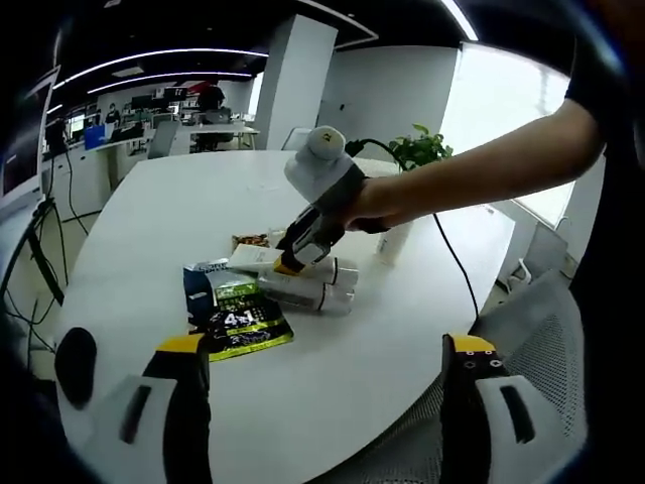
Q1. Measure how much further back the surface at <357, 258> is relative to the surface at <326, 352>.
A1. 16.8 cm.

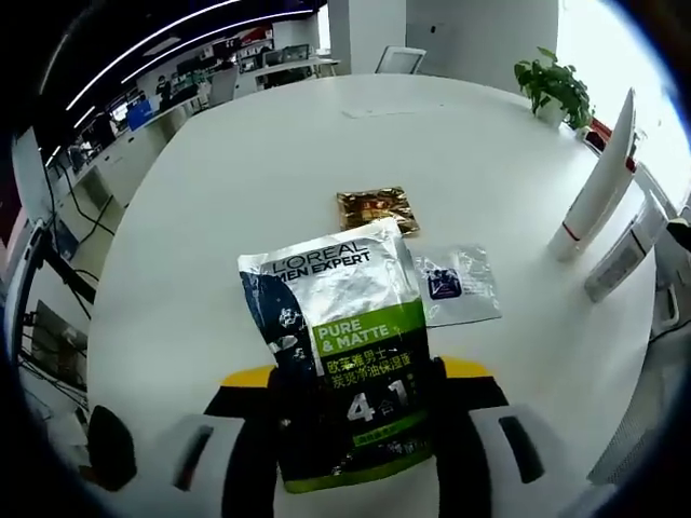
Q2. Measure how much further back the surface at <369, 103> is relative to the surface at <203, 241>.
A2. 22.4 cm.

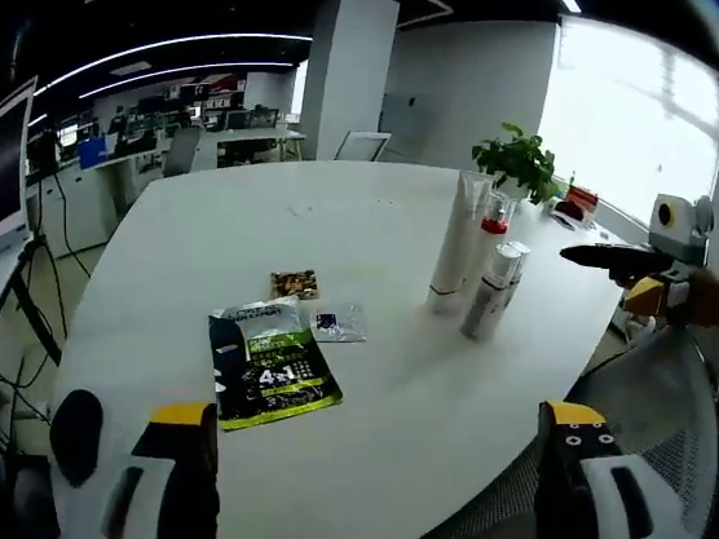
Q3. Measure how much further back the surface at <304, 434> is relative to the surface at <424, 512>.
A3. 5.5 cm.

